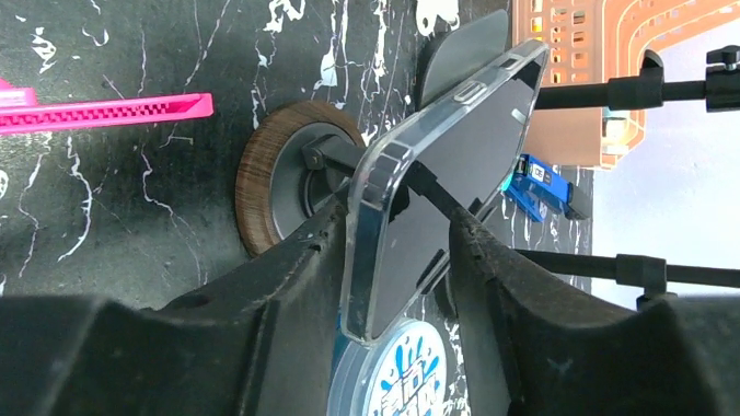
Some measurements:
Which way should the end effector shift to line up with the phone seen at [461, 136], left or right? Answer: Right.
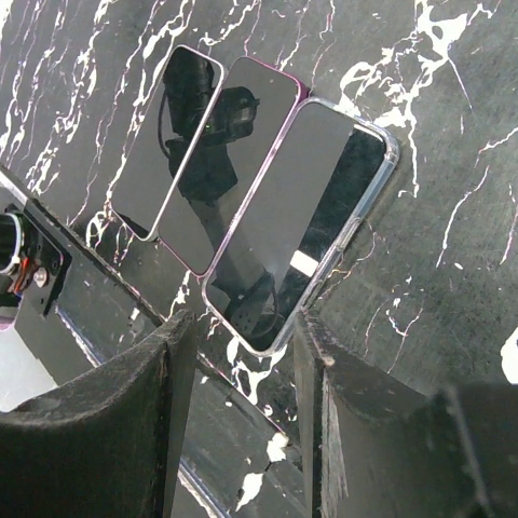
Which way should the end effector shift to line up with the phone seen at [318, 183], left or right? Answer: Right.
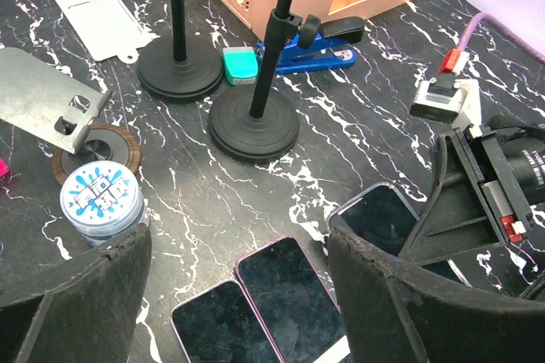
Which way should the end effector shift to line up with the round blue-and-white tin seen at [103, 206], left or right? Answer: Left.
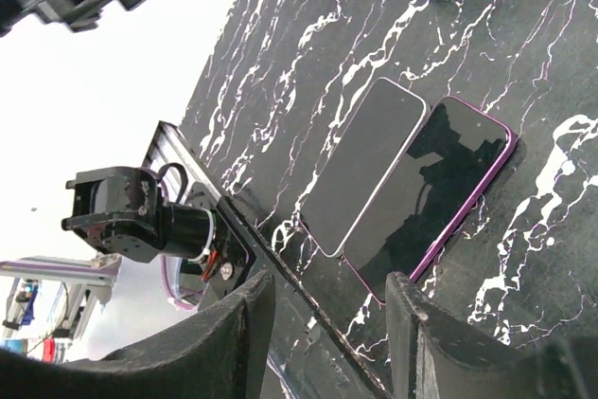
Which way should the end effector shift to line up with the phone seen at [389, 116], left or right? Answer: Right.
